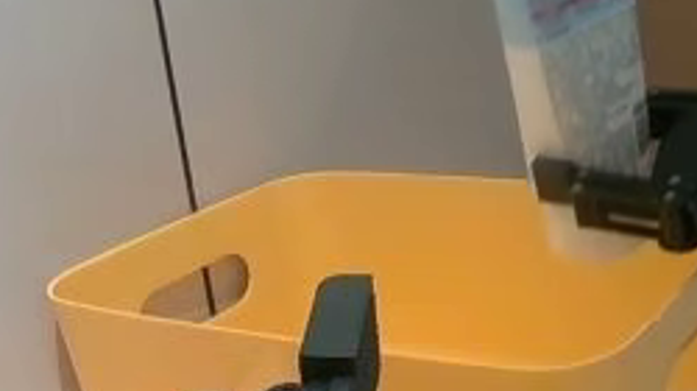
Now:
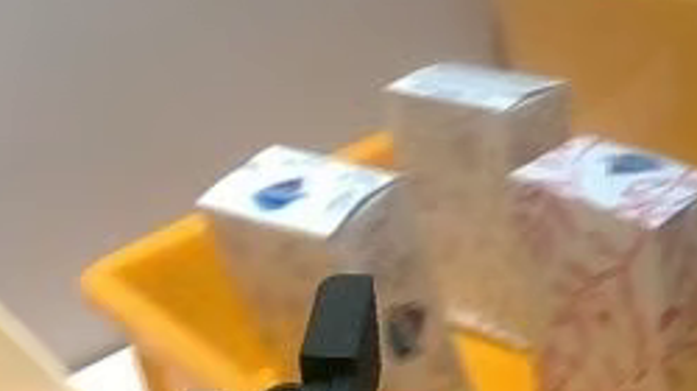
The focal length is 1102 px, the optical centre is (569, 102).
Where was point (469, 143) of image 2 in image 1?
out of view
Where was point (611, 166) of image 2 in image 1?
out of view
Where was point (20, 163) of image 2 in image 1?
out of view
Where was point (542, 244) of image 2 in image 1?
out of view
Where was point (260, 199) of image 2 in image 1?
out of view
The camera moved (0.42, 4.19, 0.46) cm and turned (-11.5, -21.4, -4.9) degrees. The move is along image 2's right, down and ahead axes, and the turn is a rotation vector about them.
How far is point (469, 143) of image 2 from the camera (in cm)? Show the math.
Match in image 1: out of view, so can't triangulate
Estimated depth ≈ 39.9 cm
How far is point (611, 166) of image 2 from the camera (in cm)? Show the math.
Match in image 1: out of view, so can't triangulate
Estimated depth ≈ 32.9 cm
